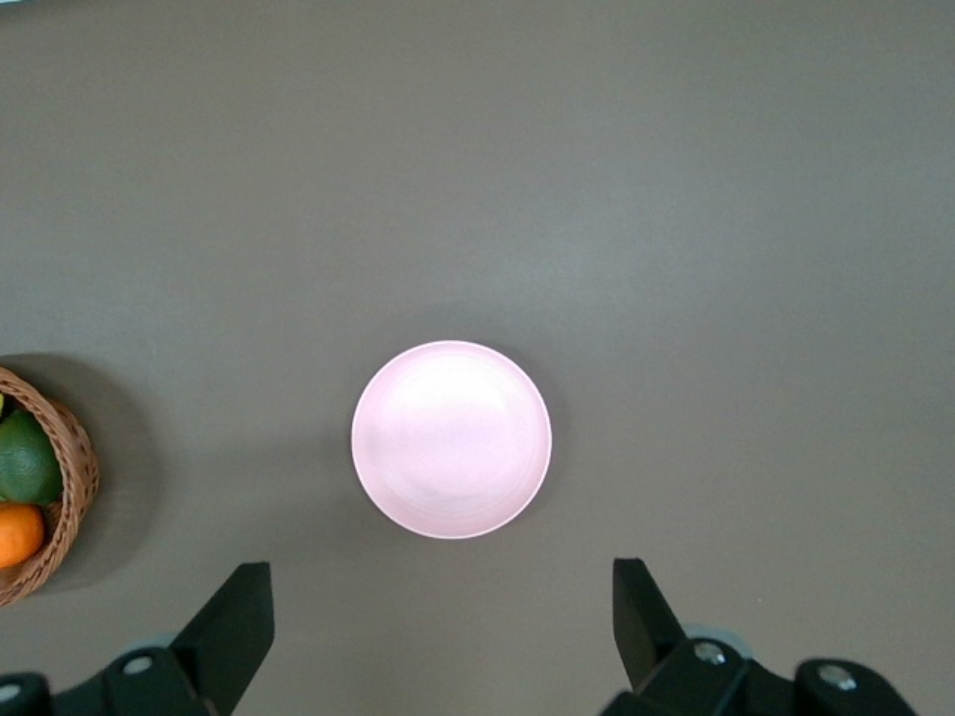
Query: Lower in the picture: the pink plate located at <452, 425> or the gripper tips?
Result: the gripper tips
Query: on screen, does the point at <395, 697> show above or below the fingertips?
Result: below
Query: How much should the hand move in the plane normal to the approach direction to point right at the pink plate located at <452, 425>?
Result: left: 1.4 centimeters, then down: 5.6 centimeters
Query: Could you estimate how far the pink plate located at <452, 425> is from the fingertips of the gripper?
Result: approx. 42.5 centimeters
